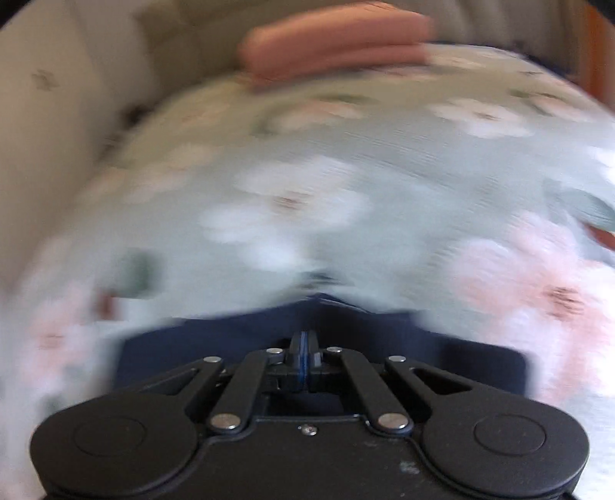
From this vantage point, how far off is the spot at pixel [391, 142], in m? I'd estimate 0.387 m.
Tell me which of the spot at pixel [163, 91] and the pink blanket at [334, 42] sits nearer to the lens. The nearer one is the pink blanket at [334, 42].
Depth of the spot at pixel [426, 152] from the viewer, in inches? 13.9 in from the camera.
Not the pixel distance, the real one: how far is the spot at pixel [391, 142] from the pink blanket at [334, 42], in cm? roughly 55.9 cm
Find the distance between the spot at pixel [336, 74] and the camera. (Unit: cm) 70.9 cm, roughly.
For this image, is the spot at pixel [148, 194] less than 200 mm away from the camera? no
